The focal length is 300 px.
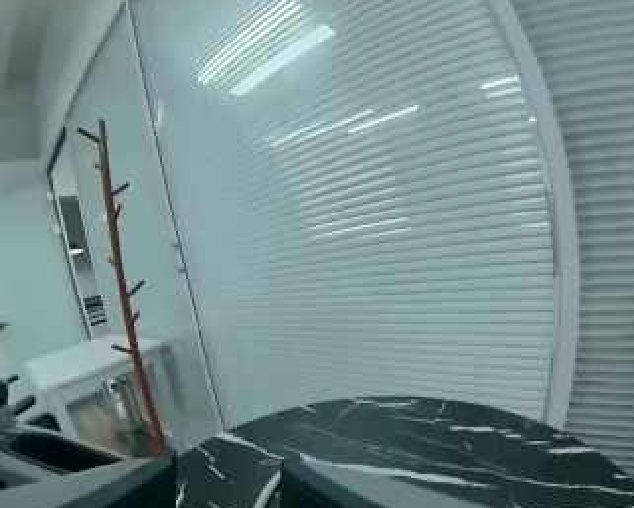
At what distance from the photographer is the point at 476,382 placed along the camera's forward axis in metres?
0.59

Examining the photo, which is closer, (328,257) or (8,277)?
(328,257)

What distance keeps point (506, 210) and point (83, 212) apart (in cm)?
219.6

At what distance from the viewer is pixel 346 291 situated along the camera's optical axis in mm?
751

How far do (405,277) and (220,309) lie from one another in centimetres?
64.6

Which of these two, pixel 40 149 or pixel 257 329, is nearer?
pixel 257 329

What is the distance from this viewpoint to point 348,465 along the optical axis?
0.43 metres

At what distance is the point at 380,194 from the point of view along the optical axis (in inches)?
26.96

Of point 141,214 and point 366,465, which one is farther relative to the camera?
point 141,214

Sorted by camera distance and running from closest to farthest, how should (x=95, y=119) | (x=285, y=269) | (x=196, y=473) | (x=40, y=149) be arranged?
1. (x=196, y=473)
2. (x=285, y=269)
3. (x=95, y=119)
4. (x=40, y=149)

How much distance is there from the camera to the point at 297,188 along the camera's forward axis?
2.587 feet

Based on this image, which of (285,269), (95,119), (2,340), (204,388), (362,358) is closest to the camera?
(362,358)

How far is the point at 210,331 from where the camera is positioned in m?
1.05

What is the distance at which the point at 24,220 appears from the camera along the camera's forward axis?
76.67 inches

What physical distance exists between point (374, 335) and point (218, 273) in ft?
1.85

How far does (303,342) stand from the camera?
2.731 ft

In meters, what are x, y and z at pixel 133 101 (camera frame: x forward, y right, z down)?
(1.125, -0.752, -0.713)

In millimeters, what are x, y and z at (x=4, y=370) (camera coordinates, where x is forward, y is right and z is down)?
(1542, -2672, 897)

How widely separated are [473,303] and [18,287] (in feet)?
10.36

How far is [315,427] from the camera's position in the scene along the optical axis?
1.837 feet

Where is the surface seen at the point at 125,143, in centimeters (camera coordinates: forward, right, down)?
(120.6, -85.0, -56.2)

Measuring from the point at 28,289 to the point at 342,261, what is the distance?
9.335 ft

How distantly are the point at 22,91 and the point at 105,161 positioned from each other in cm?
267.5
